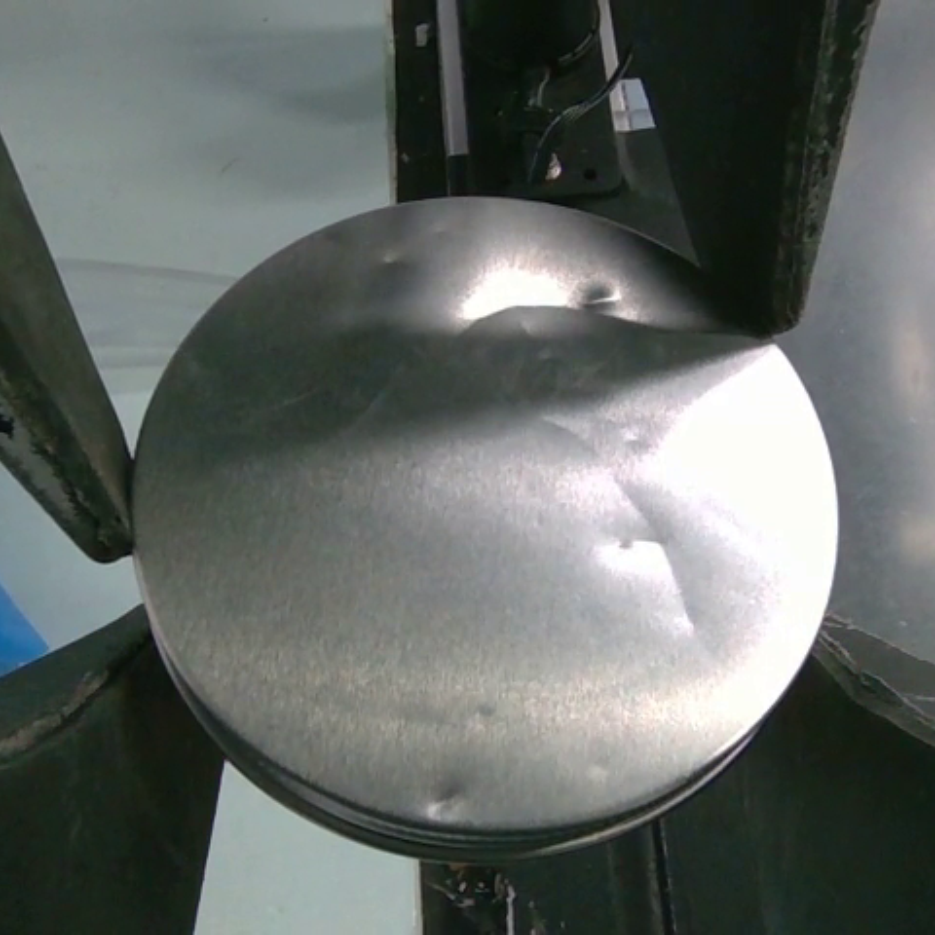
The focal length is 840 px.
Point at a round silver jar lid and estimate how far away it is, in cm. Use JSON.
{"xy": [486, 507], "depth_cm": 9.3}
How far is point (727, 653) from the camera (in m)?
0.09
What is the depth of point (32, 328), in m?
0.08
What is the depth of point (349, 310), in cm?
10.4
